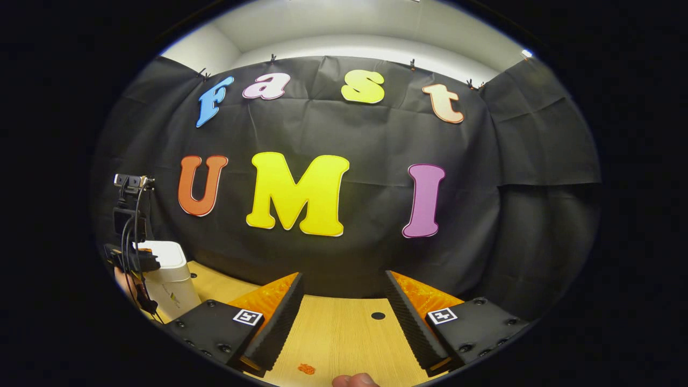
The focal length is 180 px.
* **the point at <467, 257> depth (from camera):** 0.56 m
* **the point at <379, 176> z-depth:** 0.56 m
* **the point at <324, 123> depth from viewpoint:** 0.57 m
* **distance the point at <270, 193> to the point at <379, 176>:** 0.37 m
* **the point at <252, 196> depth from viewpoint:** 0.55 m
